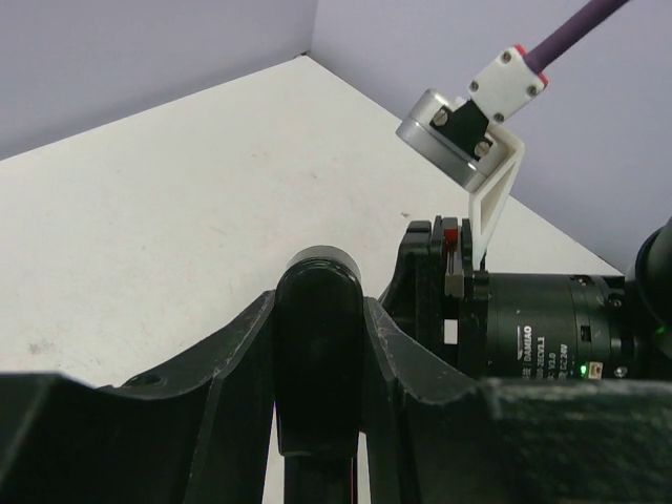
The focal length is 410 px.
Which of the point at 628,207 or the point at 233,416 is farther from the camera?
the point at 628,207

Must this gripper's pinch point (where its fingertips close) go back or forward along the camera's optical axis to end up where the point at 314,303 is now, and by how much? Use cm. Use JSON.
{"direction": "back", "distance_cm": 2.4}

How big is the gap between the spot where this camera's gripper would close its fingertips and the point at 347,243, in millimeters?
384

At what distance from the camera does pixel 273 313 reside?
0.420ft

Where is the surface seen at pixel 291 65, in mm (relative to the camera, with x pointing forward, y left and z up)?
(758, 78, 352)

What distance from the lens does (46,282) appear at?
41.9 centimetres

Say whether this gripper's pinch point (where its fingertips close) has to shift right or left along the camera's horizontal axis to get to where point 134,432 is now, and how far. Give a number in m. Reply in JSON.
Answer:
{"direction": "left", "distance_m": 0.018}

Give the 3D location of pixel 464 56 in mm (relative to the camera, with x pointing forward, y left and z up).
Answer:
(635, -203, 311)

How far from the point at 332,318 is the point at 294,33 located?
768mm

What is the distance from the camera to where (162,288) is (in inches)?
17.42

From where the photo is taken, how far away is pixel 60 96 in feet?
1.681

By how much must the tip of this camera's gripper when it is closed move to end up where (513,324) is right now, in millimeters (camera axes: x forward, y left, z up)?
(15, -77, -10)

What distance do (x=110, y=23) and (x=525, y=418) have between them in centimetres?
62.9

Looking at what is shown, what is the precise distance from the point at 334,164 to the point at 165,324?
1.099 ft

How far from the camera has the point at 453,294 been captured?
149 mm

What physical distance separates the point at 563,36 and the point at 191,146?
539mm

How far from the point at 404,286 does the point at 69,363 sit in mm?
352

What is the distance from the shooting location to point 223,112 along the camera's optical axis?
637 millimetres

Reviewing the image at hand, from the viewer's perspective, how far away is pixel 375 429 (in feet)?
0.308

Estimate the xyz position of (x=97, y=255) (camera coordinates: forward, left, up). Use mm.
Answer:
(449, 259, 1)

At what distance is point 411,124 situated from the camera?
16.3 cm

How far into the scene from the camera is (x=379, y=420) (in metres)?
0.087

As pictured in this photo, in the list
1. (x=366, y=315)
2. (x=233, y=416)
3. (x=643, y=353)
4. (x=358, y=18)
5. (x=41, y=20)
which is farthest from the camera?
(x=358, y=18)

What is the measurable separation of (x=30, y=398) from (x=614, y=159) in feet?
2.303

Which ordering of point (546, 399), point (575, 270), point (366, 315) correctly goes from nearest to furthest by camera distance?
point (546, 399) < point (366, 315) < point (575, 270)

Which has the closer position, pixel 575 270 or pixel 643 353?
pixel 643 353

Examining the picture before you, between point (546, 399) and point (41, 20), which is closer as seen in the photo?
point (546, 399)
